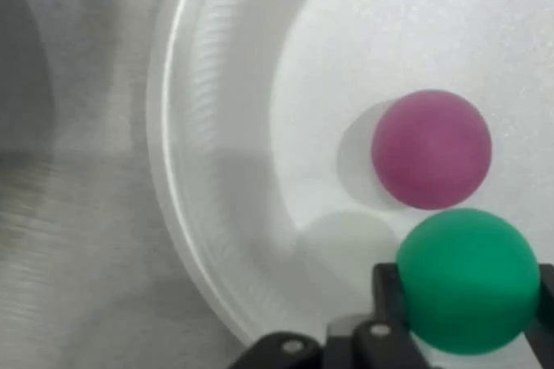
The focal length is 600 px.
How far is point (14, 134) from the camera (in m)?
0.208
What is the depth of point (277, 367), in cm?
11.2
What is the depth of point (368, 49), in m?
0.207
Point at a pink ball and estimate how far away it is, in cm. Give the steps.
Pixel: (433, 143)
Opposite edges: (371, 150), (491, 150)
Apparent size = 491 − 371 = 120 px
Actual size ≈ 3.9 cm
Distance = focal length × actual size / apparent size = 600 × 3.9 / 120 = 19.5 cm
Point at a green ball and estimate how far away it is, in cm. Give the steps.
Pixel: (468, 267)
Opposite edges: (457, 209), (483, 352)
Apparent size = √((483 − 457)² + (352 − 209)²) = 145 px
Actual size ≈ 3.9 cm
Distance = focal length × actual size / apparent size = 600 × 3.9 / 145 = 16.1 cm
